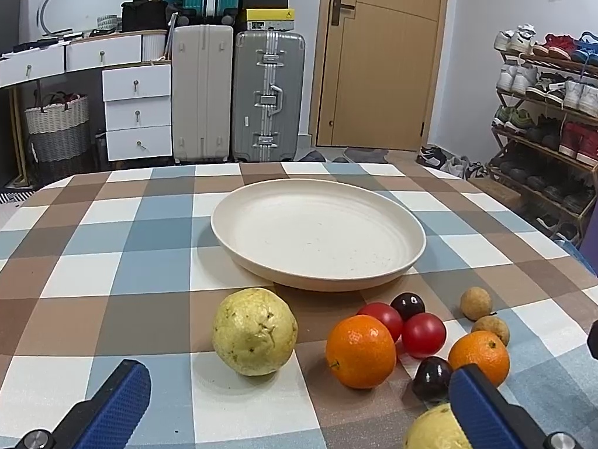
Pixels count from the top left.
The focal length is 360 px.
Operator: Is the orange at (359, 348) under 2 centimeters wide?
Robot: No.
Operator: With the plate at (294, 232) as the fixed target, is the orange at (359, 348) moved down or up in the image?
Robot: Up.
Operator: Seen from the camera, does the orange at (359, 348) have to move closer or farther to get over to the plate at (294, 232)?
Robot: Farther.
